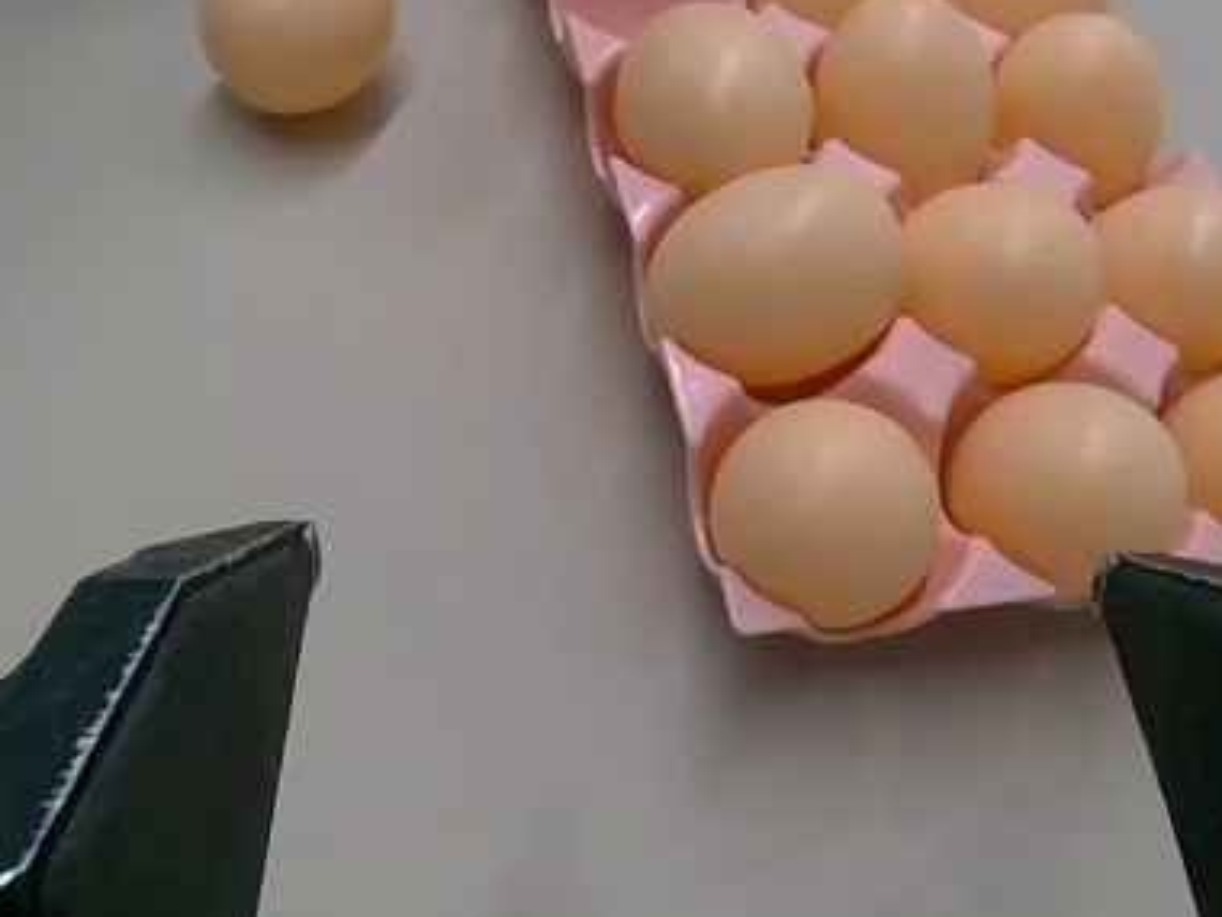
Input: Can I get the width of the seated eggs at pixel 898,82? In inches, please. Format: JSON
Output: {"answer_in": 1.6}
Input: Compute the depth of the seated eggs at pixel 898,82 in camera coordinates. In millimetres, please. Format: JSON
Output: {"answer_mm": 264}
